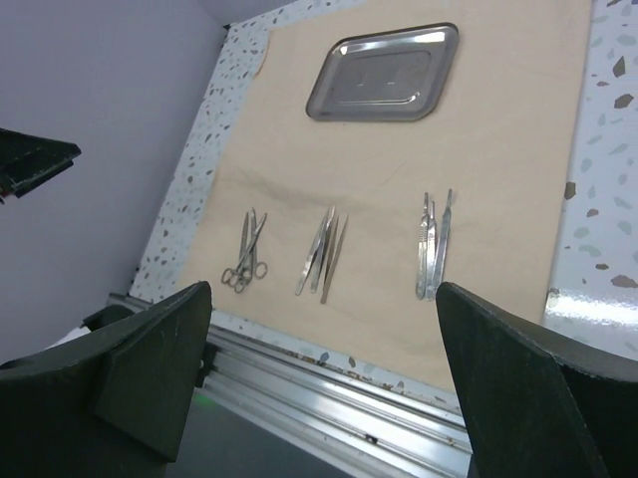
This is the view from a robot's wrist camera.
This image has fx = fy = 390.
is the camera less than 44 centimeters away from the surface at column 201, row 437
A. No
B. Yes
A.
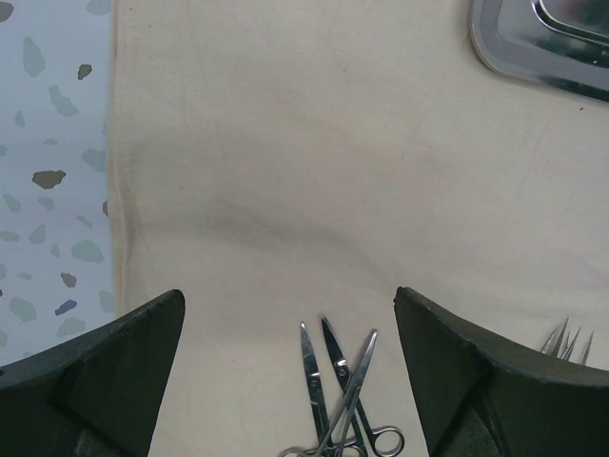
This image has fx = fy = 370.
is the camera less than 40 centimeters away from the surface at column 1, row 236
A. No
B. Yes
B.
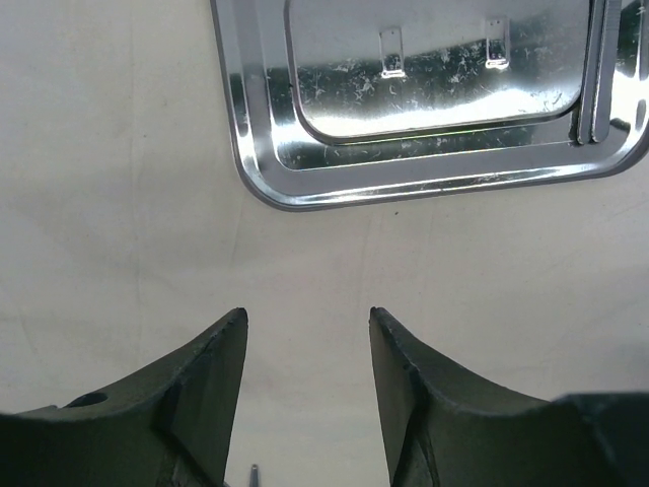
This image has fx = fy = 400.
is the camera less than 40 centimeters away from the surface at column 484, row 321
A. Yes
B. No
A.
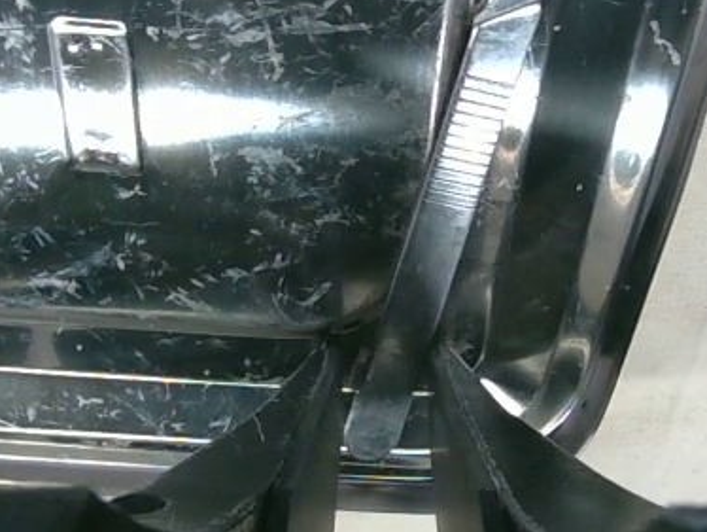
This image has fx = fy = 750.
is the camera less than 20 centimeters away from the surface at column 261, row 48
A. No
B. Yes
B.
